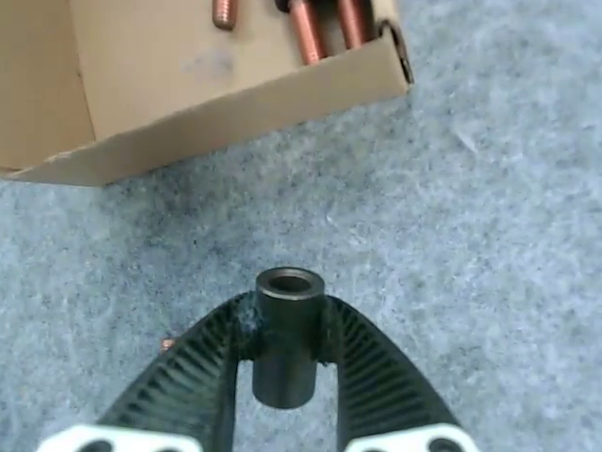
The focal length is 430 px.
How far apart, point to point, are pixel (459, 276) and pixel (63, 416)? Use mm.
Approx. 201 mm
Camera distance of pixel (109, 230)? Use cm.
Approx. 20.4 cm
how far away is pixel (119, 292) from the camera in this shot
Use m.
Approx. 0.203 m
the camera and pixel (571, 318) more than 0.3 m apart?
No
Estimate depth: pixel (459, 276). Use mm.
Approx. 150 mm
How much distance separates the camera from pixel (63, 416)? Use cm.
Approx. 21.6 cm
